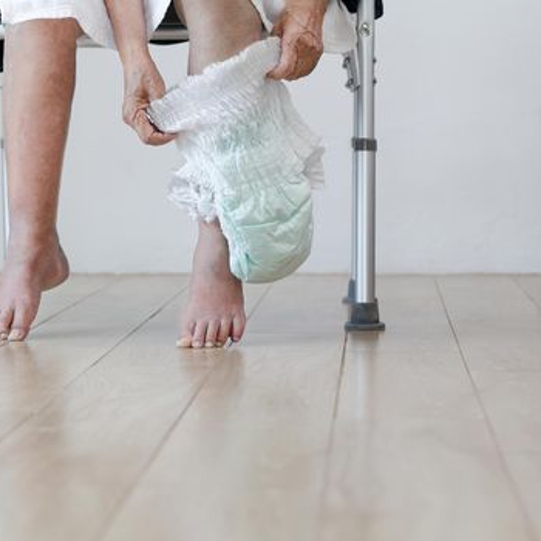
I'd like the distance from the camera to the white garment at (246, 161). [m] 3.16
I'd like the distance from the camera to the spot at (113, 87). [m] 4.56
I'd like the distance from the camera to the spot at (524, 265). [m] 4.45
